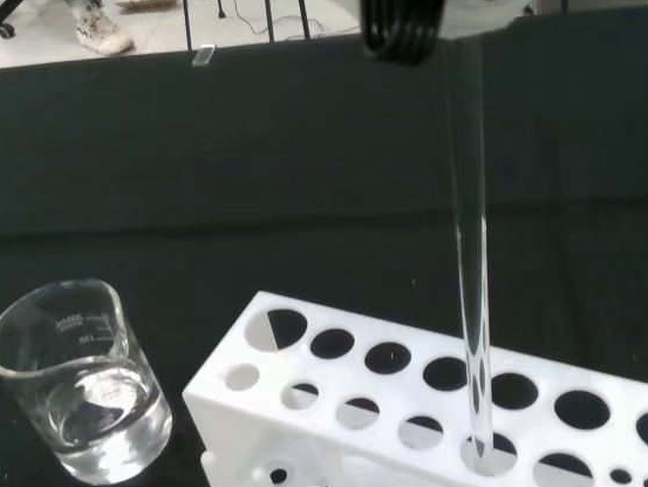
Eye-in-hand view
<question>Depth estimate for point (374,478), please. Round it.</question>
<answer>about 38 centimetres</answer>
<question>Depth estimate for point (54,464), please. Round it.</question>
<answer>about 42 centimetres</answer>
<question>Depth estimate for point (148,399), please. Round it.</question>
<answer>about 40 centimetres</answer>
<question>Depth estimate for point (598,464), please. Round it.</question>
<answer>about 27 centimetres</answer>
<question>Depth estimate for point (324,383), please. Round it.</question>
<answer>about 32 centimetres</answer>
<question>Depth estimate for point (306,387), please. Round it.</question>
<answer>about 33 centimetres</answer>
